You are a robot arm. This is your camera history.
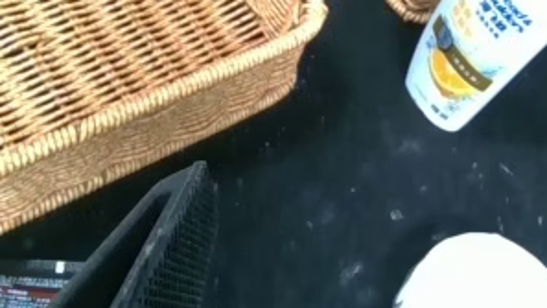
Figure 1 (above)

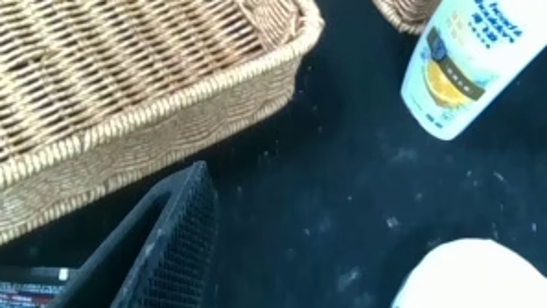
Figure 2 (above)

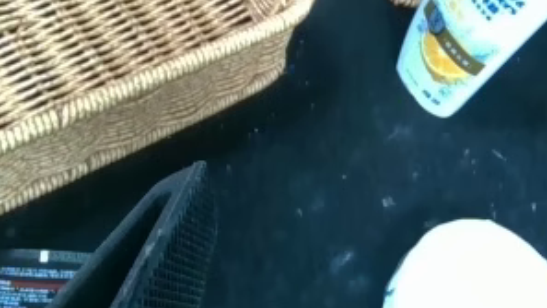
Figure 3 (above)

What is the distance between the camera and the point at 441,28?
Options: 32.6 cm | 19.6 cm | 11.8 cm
32.6 cm
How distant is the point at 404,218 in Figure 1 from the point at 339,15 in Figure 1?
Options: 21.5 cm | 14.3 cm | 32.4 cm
14.3 cm
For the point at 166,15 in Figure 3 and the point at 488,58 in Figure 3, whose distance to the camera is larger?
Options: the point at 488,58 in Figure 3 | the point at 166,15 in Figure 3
the point at 166,15 in Figure 3
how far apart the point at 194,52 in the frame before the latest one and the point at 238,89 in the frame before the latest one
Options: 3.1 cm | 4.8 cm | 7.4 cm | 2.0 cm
7.4 cm
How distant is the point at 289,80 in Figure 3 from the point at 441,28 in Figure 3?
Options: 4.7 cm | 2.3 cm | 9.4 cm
9.4 cm
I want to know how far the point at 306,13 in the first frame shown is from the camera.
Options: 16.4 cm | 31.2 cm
31.2 cm
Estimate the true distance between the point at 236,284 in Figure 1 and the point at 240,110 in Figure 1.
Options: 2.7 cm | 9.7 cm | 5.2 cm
9.7 cm
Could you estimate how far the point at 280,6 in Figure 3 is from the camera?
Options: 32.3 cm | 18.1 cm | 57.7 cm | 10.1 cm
32.3 cm
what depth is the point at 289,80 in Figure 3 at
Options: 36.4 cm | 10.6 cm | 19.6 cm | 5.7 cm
36.4 cm
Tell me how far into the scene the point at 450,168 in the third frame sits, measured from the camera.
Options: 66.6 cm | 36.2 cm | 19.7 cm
36.2 cm
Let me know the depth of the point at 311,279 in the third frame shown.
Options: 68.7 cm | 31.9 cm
31.9 cm
